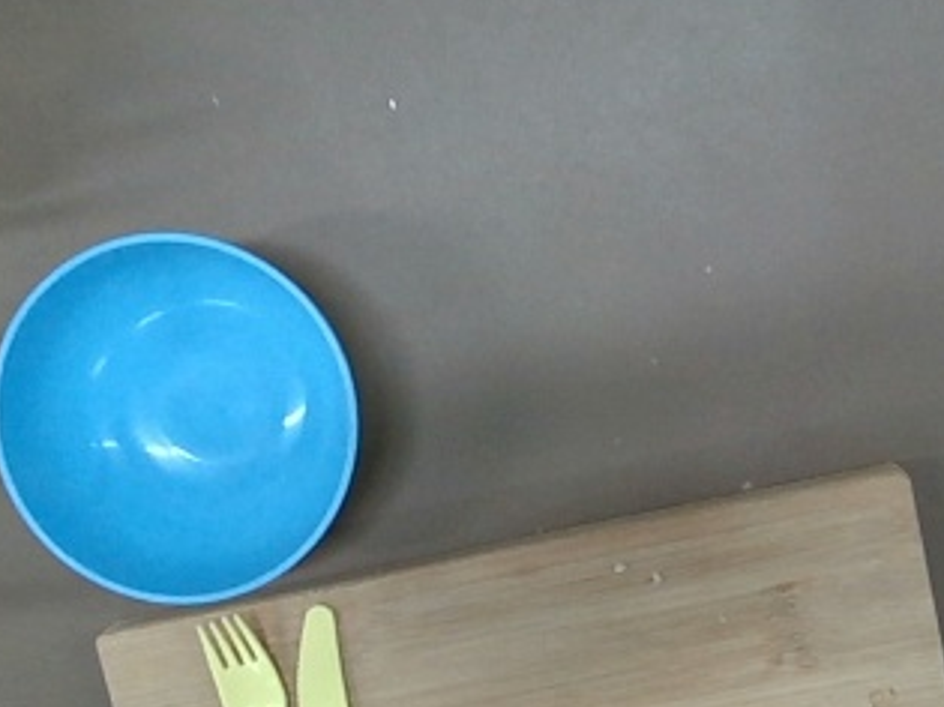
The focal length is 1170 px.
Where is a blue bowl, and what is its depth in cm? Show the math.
Location: (169, 402)
Edges: (173, 235), (173, 600)
Apparent size = 600 - 235 = 365 px
Physical size ≈ 13.3 cm
Depth = focal length × physical size / apparent size = 1170 × 13.3 / 365 = 42.6 cm
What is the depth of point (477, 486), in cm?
46.7
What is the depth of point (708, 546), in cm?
44.9
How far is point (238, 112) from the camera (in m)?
0.456
